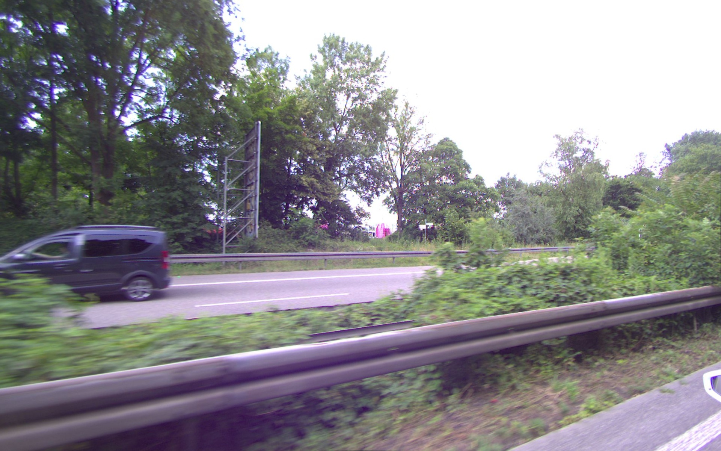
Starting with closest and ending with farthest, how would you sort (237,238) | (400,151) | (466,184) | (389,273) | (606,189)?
(389,273) → (237,238) → (466,184) → (400,151) → (606,189)

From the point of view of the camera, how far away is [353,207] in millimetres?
29730

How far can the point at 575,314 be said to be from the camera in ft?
13.2

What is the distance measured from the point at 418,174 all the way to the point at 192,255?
35165 mm

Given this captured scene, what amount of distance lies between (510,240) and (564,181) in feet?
33.1

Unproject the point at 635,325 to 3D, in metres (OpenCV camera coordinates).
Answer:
(3.84, 1.32, 5.20)

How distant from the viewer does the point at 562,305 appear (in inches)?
148

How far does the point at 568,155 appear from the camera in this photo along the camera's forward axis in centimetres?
3654

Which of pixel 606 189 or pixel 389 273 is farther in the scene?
pixel 606 189

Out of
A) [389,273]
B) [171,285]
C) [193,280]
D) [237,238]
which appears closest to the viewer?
[171,285]

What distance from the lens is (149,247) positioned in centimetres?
934

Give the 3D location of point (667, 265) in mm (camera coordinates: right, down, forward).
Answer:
(4925, 576, 5976)

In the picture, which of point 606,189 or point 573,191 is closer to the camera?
point 573,191

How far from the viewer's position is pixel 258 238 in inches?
746

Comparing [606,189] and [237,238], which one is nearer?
[237,238]

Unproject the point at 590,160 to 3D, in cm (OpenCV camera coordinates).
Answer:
(2221, -639, 3619)

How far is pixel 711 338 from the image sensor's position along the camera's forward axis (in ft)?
17.1

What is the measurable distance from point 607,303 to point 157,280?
9.49m

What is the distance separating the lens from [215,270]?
1001 cm

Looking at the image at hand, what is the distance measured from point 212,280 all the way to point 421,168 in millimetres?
37650

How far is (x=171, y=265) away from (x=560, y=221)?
37.6 meters

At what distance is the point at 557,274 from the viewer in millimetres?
4473

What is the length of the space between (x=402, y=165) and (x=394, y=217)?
252 inches
